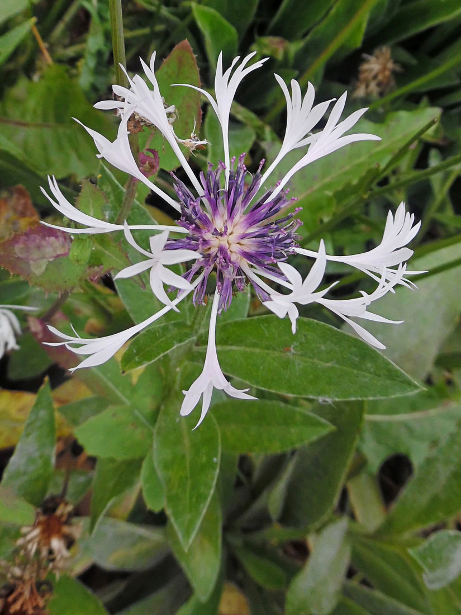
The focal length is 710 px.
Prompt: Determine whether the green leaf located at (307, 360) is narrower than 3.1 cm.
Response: Yes.

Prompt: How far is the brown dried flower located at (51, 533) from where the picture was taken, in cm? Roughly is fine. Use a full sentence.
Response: Along the camera's viewing axis, the brown dried flower located at (51, 533) is 17 cm out.

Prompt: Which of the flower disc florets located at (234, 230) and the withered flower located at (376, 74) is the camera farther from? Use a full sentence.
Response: Between the flower disc florets located at (234, 230) and the withered flower located at (376, 74), the object deeper in the scene is the withered flower.

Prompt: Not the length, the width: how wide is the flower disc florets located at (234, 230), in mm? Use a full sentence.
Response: In reality, the flower disc florets located at (234, 230) is 24 mm wide.

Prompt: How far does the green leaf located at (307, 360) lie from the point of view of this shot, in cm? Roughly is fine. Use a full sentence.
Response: Relative to the camera, the green leaf located at (307, 360) sits at a depth of 13 cm.

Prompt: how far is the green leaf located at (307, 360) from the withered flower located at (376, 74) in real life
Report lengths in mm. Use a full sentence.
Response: The distance of the withered flower located at (376, 74) from the green leaf located at (307, 360) is about 126 mm.

